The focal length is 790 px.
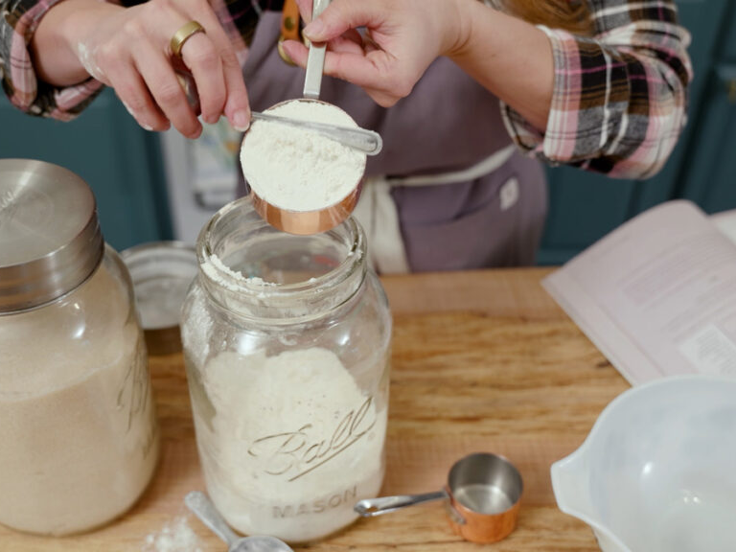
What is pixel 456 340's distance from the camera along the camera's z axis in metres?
0.91

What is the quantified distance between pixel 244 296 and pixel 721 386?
45 centimetres

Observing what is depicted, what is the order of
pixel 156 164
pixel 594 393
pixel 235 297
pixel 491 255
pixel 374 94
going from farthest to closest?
pixel 156 164 → pixel 491 255 → pixel 594 393 → pixel 374 94 → pixel 235 297

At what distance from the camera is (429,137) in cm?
104

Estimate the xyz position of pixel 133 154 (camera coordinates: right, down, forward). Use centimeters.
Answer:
(-59, -30, 200)

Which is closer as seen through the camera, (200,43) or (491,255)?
(200,43)

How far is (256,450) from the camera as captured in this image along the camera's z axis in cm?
64

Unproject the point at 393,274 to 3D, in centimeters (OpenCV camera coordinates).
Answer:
(3, 0, 104)

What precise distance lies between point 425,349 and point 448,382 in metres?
0.05

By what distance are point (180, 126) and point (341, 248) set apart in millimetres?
171

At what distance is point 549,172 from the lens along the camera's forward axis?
2.07m

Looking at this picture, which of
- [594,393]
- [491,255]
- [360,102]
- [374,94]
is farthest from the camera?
[491,255]

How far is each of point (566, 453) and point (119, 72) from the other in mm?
543

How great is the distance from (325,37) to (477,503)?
1.44ft

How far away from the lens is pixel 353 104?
1010 millimetres

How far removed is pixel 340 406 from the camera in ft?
2.06

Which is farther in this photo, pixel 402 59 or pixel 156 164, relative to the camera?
pixel 156 164

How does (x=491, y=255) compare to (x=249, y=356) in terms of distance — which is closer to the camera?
(x=249, y=356)

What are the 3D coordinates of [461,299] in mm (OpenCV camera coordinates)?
(113, 28, 960)

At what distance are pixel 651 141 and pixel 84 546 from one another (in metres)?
0.74

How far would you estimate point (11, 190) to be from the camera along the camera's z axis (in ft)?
1.97

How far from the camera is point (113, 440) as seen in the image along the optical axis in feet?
2.17

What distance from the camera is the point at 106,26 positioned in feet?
2.28
